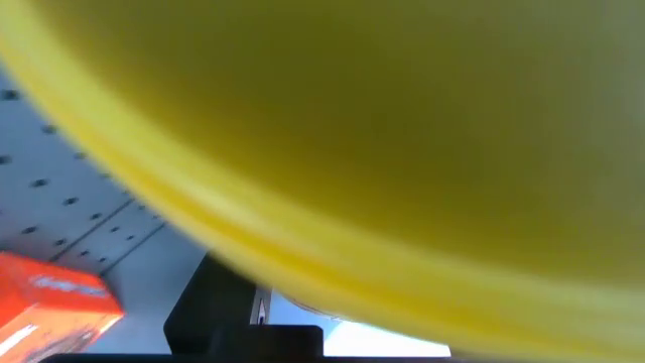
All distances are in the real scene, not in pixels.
Judging from the image, how far is point <129, 327> from point <90, 192>?
Estimated: 11.1 cm.
For the log: distance between point <134, 308> and point <182, 250>?
That's roughly 5.3 cm.
I'd like the distance from the camera to point <111, 194>.
Somewhere near 21.6 cm.
Tell me the distance from the viewpoint to point <134, 308>.
Maybe 25.1 cm.
For point <71, 323> and point <129, 327>, which is farther from the camera?
Point <129, 327> is more distant.
Can you see whether point <182, 250> or point <90, 192> is farther from the camera?
The more distant is point <182, 250>.
i need the depth for point <136, 276>
26.1 cm from the camera.
What's the 3D distance point <111, 194> to point <136, 276>?
8.1 cm
